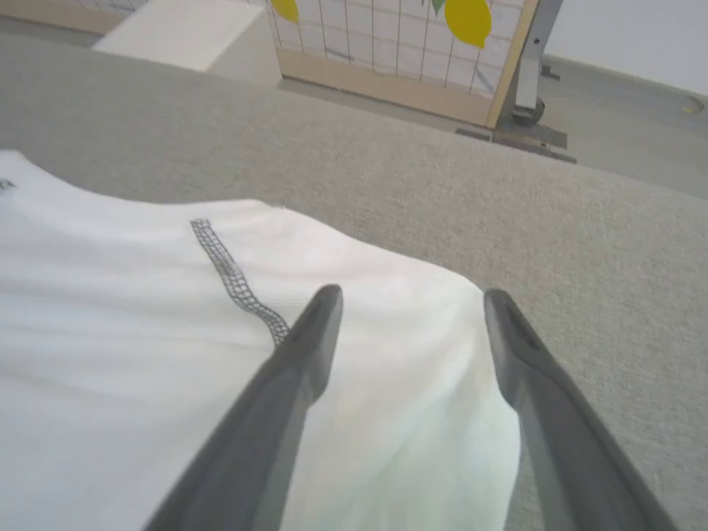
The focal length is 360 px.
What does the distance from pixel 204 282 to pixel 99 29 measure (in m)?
1.07

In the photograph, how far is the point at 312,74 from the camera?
30.99 inches

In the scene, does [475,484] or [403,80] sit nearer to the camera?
[475,484]

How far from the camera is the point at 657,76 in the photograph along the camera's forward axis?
0.68 metres

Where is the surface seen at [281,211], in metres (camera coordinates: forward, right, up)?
(0.182, -0.035, 0.026)

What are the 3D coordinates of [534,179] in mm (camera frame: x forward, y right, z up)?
(206, 108, 52)

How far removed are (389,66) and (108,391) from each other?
72.6 centimetres

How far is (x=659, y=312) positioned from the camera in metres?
0.16

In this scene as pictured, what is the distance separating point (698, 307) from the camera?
15.9 cm

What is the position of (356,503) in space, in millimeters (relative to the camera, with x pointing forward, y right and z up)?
(125, 1, -82)

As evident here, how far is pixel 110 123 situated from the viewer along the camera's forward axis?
0.23 m

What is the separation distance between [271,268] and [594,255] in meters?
0.16

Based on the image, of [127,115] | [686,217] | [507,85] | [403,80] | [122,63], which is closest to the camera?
[686,217]

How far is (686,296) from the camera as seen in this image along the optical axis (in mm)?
162

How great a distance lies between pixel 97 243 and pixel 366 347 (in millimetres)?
132

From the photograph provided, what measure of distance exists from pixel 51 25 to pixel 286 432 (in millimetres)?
1305

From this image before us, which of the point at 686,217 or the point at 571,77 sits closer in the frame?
the point at 686,217

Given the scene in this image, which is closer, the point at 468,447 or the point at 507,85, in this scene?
the point at 468,447

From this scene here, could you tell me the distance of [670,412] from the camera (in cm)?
13.5

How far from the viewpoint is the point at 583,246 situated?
0.584 feet

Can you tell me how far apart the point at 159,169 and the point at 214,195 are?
0.04 meters

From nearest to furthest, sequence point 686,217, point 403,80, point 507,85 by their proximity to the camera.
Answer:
point 686,217 → point 507,85 → point 403,80

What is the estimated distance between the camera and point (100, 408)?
139 millimetres
